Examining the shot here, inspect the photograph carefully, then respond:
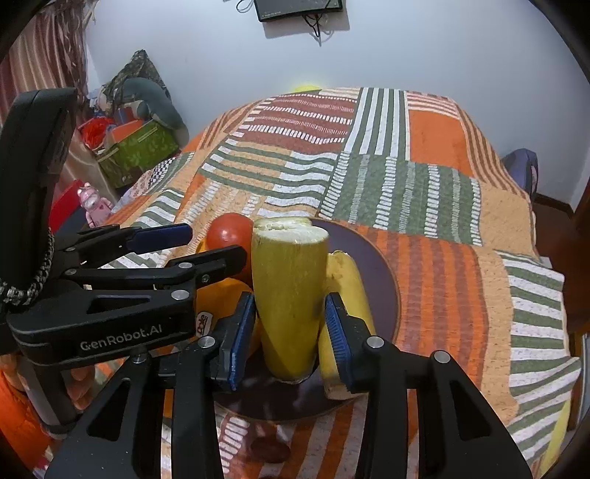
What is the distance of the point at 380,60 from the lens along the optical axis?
29.40 inches

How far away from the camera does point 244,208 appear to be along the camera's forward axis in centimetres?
29.4

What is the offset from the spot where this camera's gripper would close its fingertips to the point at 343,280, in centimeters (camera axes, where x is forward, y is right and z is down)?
(2.2, 3.7, -1.2)

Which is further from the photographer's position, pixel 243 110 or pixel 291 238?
pixel 243 110

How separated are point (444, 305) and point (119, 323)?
0.21 meters

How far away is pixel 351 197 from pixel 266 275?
21.9cm

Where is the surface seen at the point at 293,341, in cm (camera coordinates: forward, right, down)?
(10.6, 0.3, 4.8)

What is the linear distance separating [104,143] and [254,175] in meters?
1.41

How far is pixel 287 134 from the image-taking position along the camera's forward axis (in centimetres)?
35.7

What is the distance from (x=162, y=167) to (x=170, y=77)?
33.33 inches

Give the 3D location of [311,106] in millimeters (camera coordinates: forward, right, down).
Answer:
(394, 45, -275)

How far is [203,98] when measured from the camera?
113.0cm

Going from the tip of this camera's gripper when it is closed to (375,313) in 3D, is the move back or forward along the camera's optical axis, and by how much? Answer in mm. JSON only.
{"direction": "forward", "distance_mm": 27}

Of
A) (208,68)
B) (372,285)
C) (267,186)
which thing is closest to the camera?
(372,285)

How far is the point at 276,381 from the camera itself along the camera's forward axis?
139mm

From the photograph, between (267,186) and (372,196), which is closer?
(372,196)

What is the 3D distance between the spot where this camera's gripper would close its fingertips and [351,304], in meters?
0.04

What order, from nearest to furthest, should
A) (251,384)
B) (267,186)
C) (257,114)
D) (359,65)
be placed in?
(251,384)
(267,186)
(257,114)
(359,65)

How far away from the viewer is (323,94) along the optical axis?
1.348 ft

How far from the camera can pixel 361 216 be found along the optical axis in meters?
0.27

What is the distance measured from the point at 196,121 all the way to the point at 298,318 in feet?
5.14

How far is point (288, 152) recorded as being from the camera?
0.34 meters

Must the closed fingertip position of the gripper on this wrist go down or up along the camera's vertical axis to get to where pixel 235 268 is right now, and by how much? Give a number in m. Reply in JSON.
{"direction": "up", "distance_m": 0.022}

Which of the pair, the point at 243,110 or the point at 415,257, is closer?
the point at 415,257

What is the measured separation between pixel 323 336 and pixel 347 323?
0.121 feet

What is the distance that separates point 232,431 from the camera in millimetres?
123

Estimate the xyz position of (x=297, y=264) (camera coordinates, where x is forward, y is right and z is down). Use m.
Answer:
(0.090, 0.004, 0.008)
